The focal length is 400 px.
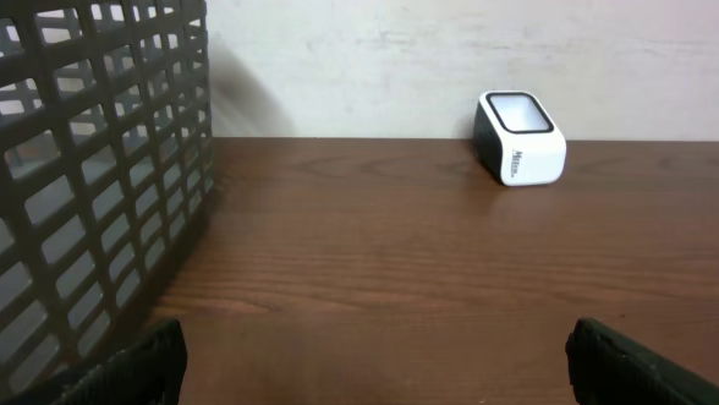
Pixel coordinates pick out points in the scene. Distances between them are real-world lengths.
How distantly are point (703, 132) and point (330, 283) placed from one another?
0.700 m

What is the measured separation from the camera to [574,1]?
53.0cm

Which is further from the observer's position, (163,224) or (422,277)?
(422,277)

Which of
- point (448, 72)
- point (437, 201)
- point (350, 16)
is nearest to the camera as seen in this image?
point (437, 201)

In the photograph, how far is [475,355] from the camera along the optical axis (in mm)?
287

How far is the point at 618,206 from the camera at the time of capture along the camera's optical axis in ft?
1.516

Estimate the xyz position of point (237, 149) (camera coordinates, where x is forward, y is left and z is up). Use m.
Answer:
(0.580, 0.175, 0.076)

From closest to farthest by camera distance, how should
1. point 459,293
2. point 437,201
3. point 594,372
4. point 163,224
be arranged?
point 594,372 < point 163,224 < point 459,293 < point 437,201

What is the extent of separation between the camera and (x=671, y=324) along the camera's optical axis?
311 millimetres

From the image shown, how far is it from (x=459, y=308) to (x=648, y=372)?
0.268 meters

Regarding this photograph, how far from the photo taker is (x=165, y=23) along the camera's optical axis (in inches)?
10.55

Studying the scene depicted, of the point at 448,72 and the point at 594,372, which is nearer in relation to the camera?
the point at 594,372

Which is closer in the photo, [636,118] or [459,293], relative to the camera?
[459,293]

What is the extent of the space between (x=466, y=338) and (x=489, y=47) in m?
0.431

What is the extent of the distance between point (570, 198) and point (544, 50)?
9.24 inches

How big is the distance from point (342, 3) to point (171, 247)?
38.4 centimetres

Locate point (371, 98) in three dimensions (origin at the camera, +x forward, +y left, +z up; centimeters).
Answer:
(59.8, -1.8, 15.7)

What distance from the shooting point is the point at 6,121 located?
0.537 feet

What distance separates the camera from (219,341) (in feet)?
0.972

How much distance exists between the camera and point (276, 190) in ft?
1.584

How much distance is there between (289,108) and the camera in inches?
23.68

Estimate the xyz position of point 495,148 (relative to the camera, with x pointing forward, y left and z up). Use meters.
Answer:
(0.496, -0.173, 0.068)

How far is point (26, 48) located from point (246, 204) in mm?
298
